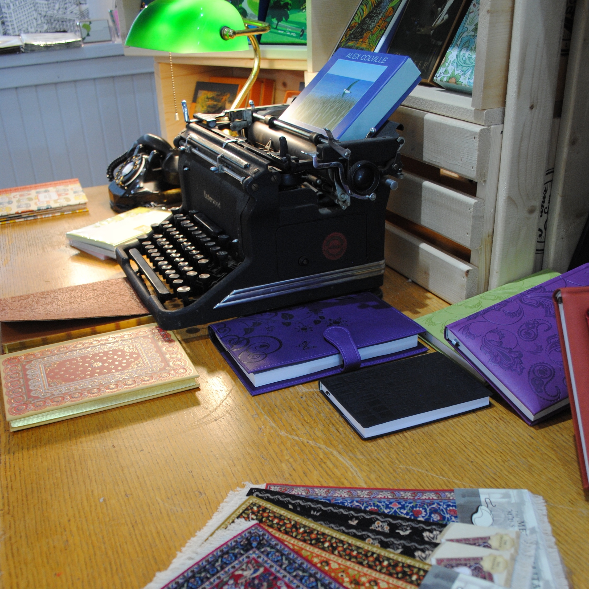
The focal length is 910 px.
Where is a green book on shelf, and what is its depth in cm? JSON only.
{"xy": [472, 307], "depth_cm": 114.0}
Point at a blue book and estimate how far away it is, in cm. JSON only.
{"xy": [354, 93], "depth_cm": 119.5}
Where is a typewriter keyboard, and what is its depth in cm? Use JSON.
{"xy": [186, 255], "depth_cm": 124.2}
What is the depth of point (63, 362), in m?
1.08
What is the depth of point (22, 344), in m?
1.13
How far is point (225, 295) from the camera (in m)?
1.16
